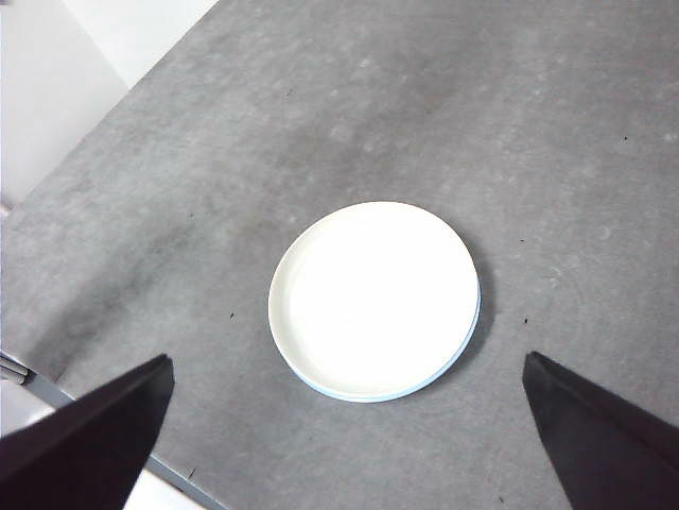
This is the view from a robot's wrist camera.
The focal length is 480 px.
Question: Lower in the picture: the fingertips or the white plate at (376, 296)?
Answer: the fingertips

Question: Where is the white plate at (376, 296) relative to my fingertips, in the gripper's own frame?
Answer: 1.1 inches right, 5.5 inches down, 12.6 inches forward

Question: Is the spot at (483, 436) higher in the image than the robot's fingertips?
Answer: nope

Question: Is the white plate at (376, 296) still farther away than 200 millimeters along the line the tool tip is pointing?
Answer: yep

